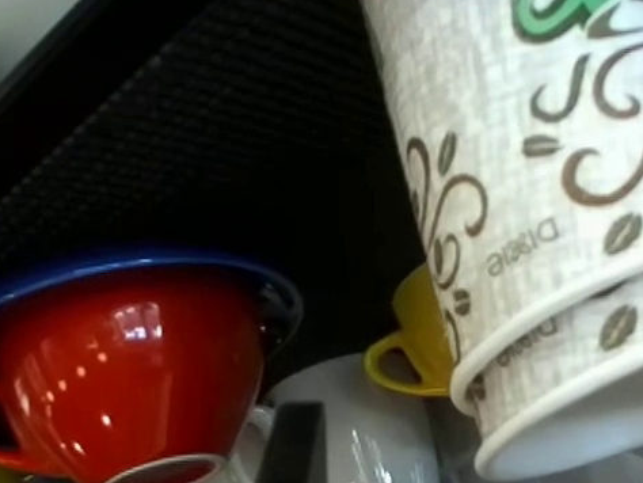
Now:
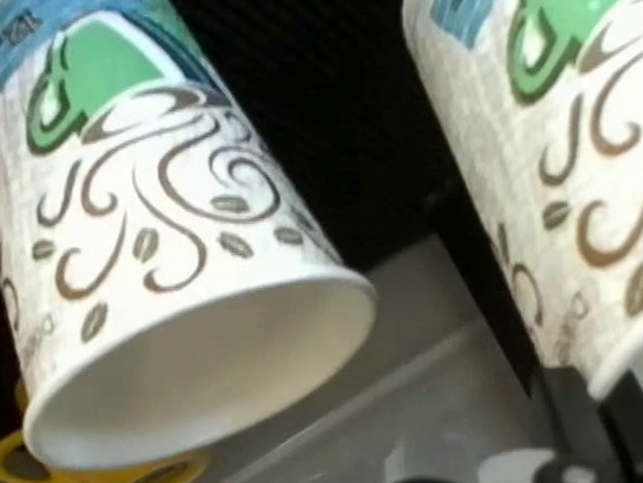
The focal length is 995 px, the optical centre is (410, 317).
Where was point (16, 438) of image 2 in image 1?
[398, 343]
